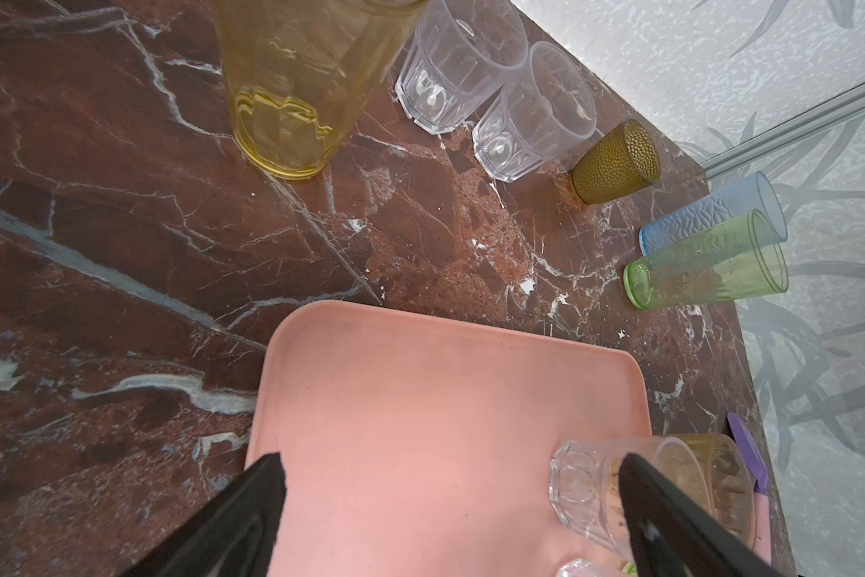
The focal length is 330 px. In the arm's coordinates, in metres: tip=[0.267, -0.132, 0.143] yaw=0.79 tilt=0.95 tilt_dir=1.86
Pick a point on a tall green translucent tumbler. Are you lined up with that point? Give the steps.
Tall green translucent tumbler: at (724, 263)
Where the gripper would land if lowered straight down: (327, 442)
Offset right in the image ≈ 0.351 m
Offset up in the image ≈ 0.147 m
Image right, in the arm's axes = (cos(yaw), sin(yaw)) = (cos(0.79), sin(0.79)) = (0.704, 0.710)
Image up, in the arm's axes = (-sin(yaw), cos(yaw)) = (-0.710, 0.704)
Move = offset right × image right + offset up × image up = 0.351 × (0.704, 0.710) + 0.147 × (-0.710, 0.704) = (0.143, 0.353) m
Target = tip + move = (0.267, -0.132) + (0.143, 0.353) = (0.410, 0.221) m
Distance to move = √(0.143² + 0.353²) = 0.381 m
Lined up (within 0.02 m)? 0.381 ≥ 0.02, so no
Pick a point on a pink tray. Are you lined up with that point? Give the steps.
Pink tray: at (418, 415)
Where the gripper would land if lowered straight down: (327, 442)
Offset right in the image ≈ 0.060 m
Offset up in the image ≈ 0.013 m
Image right, in the arm's axes = (cos(yaw), sin(yaw)) = (cos(0.79), sin(0.79)) = (0.704, 0.710)
Image up, in the arm's axes = (-sin(yaw), cos(yaw)) = (-0.710, 0.704)
Move = offset right × image right + offset up × image up = 0.060 × (0.704, 0.710) + 0.013 × (-0.710, 0.704) = (0.033, 0.052) m
Target = tip + move = (0.267, -0.132) + (0.033, 0.052) = (0.300, -0.080) m
Distance to move = √(0.033² + 0.052²) = 0.062 m
Lined up (within 0.02 m)? 0.062 ≥ 0.02, so no
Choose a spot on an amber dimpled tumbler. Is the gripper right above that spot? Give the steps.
Amber dimpled tumbler: at (619, 166)
Where the gripper would land if lowered straight down: (327, 442)
Offset right in the image ≈ 0.258 m
Offset up in the image ≈ 0.246 m
Image right, in the arm's axes = (cos(yaw), sin(yaw)) = (cos(0.79), sin(0.79)) = (0.704, 0.710)
Image up, in the arm's axes = (-sin(yaw), cos(yaw)) = (-0.710, 0.704)
Move = offset right × image right + offset up × image up = 0.258 × (0.704, 0.710) + 0.246 × (-0.710, 0.704) = (0.007, 0.356) m
Target = tip + move = (0.267, -0.132) + (0.007, 0.356) = (0.274, 0.224) m
Distance to move = √(0.007² + 0.356²) = 0.356 m
Lined up (within 0.02 m)? 0.356 ≥ 0.02, so no
